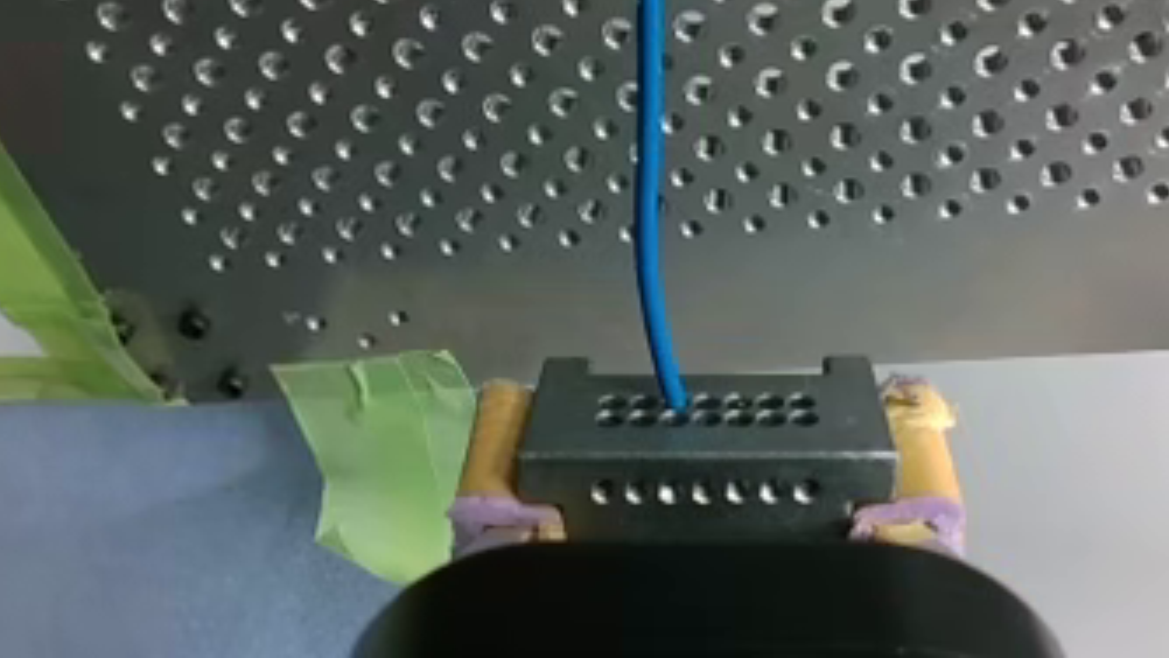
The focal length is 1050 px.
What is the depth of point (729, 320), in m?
0.358
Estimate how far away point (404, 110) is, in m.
0.308
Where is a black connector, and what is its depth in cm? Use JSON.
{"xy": [694, 467], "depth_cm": 10.3}
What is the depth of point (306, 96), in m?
0.308
